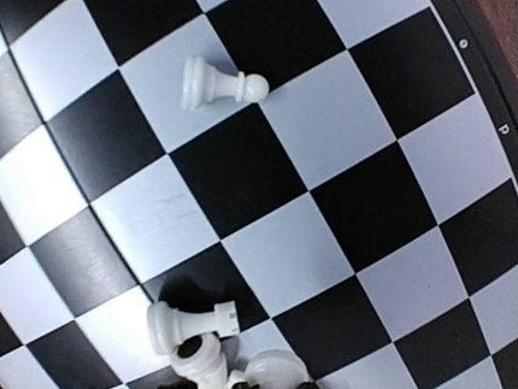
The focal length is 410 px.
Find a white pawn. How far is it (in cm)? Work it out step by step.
Position in the image: (206, 83)
Endpoints: (183, 83), (268, 83)
Apparent size = 268 − 183 = 85 px
Actual size ≈ 2.4 cm
Distance = focal length × actual size ÷ apparent size = 410 × 2.4 ÷ 85 = 11.6 cm
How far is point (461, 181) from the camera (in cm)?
12.3
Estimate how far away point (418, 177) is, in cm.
12.3
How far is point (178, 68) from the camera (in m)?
0.119
